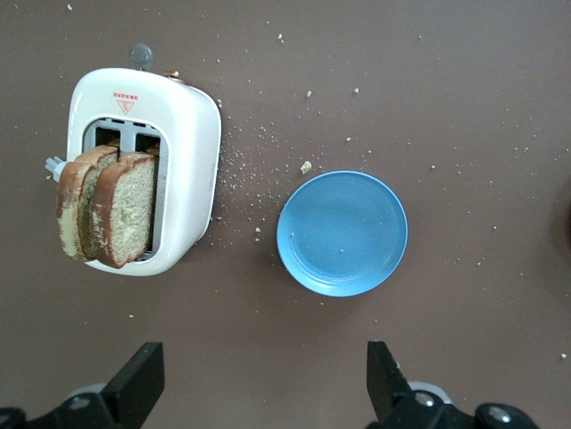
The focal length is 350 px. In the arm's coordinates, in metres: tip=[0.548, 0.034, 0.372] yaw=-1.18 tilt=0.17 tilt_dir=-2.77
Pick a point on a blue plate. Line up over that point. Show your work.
Blue plate: at (342, 225)
Spot straight below the gripper: (282, 195)
Error right in the picture ≈ 0.091 m
Error up in the picture ≈ -0.048 m
Picture right, in the arm's axes = (cos(yaw), sin(yaw)) = (cos(-1.18), sin(-1.18)) = (0.381, -0.925)
Picture up, in the arm's axes = (-sin(yaw), cos(yaw)) = (0.925, 0.381)
Move = error right × picture right + error up × picture up = 0.091 × (0.381, -0.925) + (-0.048) × (0.925, 0.381) = (-0.010, -0.102) m
Goal = tip + move = (0.548, 0.034) + (-0.010, -0.102) = (0.538, -0.068) m
Distance to move = √((-0.010)² + (-0.102)²) = 0.102 m
Lined up to begin with (within 0.02 m)? 0.102 ≥ 0.02, so no
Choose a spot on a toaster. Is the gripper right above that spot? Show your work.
Toaster: at (141, 107)
Spot straight below the gripper: (282, 195)
Error right in the picture ≈ -0.134 m
Error up in the picture ≈ 0.122 m
Picture right, in the arm's axes = (cos(yaw), sin(yaw)) = (cos(-1.18), sin(-1.18)) = (0.381, -0.925)
Picture up, in the arm's axes = (-sin(yaw), cos(yaw)) = (0.925, 0.381)
Move = error right × picture right + error up × picture up = -0.134 × (0.381, -0.925) + 0.122 × (0.925, 0.381) = (0.062, 0.170) m
Goal = tip + move = (0.548, 0.034) + (0.062, 0.170) = (0.610, 0.204) m
Distance to move = √(0.062² + 0.170²) = 0.181 m
Lined up (within 0.02 m)? 0.181 ≥ 0.02, so no
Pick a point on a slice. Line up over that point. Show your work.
Slice: at (123, 196)
Spot straight below the gripper: (282, 195)
Error right in the picture ≈ -0.140 m
Error up in the picture ≈ 0.044 m
Picture right, in the arm's axes = (cos(yaw), sin(yaw)) = (cos(-1.18), sin(-1.18)) = (0.381, -0.925)
Picture up, in the arm's axes = (-sin(yaw), cos(yaw)) = (0.925, 0.381)
Move = error right × picture right + error up × picture up = -0.140 × (0.381, -0.925) + 0.044 × (0.925, 0.381) = (-0.013, 0.146) m
Goal = tip + move = (0.548, 0.034) + (-0.013, 0.146) = (0.535, 0.180) m
Distance to move = √((-0.013)² + 0.146²) = 0.147 m
Lined up to begin with (within 0.02 m)? 0.147 ≥ 0.02, so no
